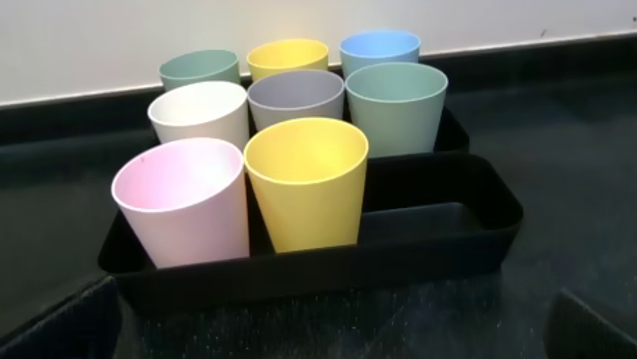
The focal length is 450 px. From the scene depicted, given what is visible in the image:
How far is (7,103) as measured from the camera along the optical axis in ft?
1.516

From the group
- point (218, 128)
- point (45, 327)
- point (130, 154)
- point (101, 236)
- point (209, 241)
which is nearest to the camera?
point (45, 327)

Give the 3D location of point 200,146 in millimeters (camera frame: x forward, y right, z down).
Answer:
(275, -73, -21)

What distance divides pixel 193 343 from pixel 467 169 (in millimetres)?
216

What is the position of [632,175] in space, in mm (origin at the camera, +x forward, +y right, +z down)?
(359, 249, -3)

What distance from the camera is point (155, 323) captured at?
27.3 centimetres

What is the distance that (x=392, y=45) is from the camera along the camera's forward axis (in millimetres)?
427

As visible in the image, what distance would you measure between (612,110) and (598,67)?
0.253ft

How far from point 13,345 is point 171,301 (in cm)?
21.2

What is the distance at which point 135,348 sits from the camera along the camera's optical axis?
0.847 ft

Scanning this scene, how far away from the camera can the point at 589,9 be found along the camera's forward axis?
1.575ft

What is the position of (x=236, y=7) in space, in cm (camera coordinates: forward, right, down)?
(43.9, -8.2, -17.0)

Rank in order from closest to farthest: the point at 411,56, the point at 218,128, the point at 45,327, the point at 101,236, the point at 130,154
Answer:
the point at 45,327, the point at 218,128, the point at 101,236, the point at 411,56, the point at 130,154

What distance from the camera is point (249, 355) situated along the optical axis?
0.822 ft

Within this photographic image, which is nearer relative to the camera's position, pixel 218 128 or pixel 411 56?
pixel 218 128

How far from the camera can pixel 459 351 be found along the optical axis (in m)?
0.243

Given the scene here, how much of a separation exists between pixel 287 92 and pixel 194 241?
0.163 m

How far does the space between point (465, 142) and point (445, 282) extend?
0.391 feet

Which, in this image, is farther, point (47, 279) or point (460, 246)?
point (47, 279)

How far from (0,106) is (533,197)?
0.519 metres

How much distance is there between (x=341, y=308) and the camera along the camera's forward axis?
0.273 metres

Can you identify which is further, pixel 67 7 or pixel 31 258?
pixel 67 7

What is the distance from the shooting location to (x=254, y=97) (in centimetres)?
33.8
